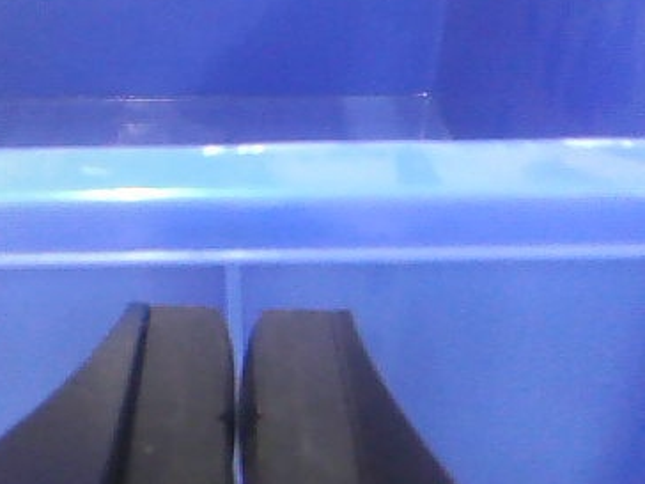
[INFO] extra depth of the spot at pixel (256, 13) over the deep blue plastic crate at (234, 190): 31.5 cm
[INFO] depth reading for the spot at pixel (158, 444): 9.4 cm
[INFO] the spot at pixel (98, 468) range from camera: 8.0 cm
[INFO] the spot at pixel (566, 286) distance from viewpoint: 17.5 cm
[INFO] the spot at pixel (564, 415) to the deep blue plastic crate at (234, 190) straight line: 10.3 cm
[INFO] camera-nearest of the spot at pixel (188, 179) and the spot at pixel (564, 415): The spot at pixel (188, 179)
